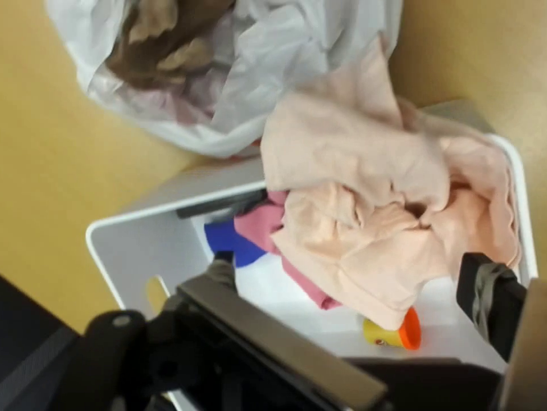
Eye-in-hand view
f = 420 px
the darker pink cloth at (x=262, y=225) observed depth (centimetres) ... 43.7
Euclidean distance the peach cloth at (x=359, y=154) to the spot at (x=415, y=274) (centimetres) ... 10.7
direct distance the darker pink cloth at (x=262, y=225)–the spot at (x=196, y=143) (centimetres) ... 10.8
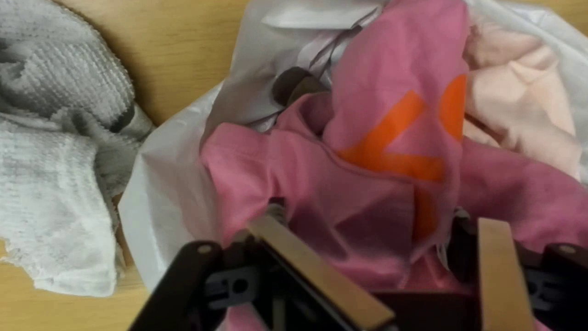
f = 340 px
the peach cloth at (x=519, y=92) observed depth (centimetres) ... 17.3
Euclidean distance the peach cloth at (x=519, y=92) to the spot at (x=87, y=208) (centimetres) ... 27.5
direct distance the spot at (x=379, y=256)–the spot at (x=58, y=89) (centimetres) ... 23.5
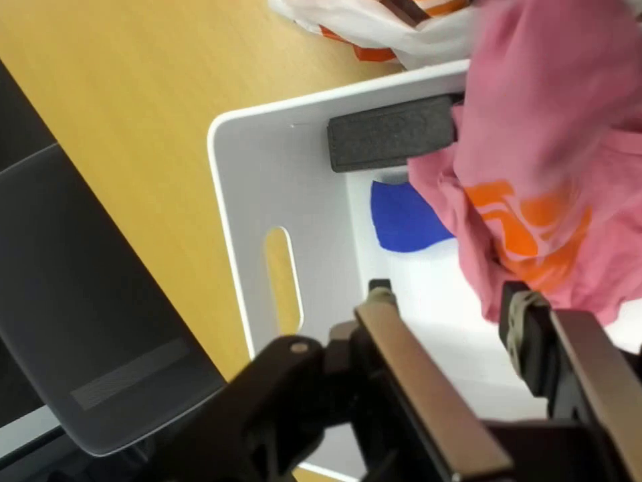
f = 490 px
the black block at (x=390, y=133) observed depth (centimetres) ... 41.0
Euclidean distance the black block at (x=390, y=133) to the spot at (x=455, y=89) (centimetres) ... 9.4
direct distance the spot at (x=179, y=138)–the spot at (x=236, y=66) (centimetres) ... 14.2
